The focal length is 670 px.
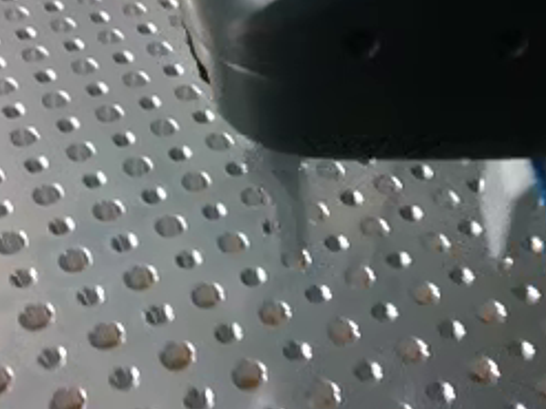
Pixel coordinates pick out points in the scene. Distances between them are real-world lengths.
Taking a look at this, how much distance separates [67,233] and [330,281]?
0.262 ft

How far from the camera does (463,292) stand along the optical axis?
19.7 centimetres

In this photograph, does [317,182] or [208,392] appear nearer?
[208,392]

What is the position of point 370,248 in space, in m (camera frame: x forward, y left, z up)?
(0.207, -0.030, -0.014)

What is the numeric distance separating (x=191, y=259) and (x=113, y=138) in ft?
0.19

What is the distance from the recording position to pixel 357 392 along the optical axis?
17.7 cm

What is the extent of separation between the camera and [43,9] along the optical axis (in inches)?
11.09

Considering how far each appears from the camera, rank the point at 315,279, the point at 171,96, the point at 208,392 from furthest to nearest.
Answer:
the point at 171,96, the point at 315,279, the point at 208,392

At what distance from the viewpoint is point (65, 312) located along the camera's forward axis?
19.2 centimetres

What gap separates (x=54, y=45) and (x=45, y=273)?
106 mm

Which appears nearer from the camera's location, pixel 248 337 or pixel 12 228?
pixel 248 337

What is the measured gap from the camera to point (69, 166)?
22.7 centimetres

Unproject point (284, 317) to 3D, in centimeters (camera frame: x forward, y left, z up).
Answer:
(19.2, -0.3, -3.2)

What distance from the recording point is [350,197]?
22.3 centimetres

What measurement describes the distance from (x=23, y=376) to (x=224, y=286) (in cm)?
5.6

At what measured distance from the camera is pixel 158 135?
0.24 meters

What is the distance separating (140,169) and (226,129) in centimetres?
3.3

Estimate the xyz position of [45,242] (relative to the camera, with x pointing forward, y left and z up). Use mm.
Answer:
(207, 66, -11)

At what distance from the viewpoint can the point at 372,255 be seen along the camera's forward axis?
20.6 cm

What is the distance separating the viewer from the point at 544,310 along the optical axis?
7.62 inches

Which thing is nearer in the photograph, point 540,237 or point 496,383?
point 496,383

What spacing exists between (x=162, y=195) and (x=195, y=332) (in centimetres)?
5.2

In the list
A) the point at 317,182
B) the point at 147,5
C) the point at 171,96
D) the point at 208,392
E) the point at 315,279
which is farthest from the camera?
the point at 147,5
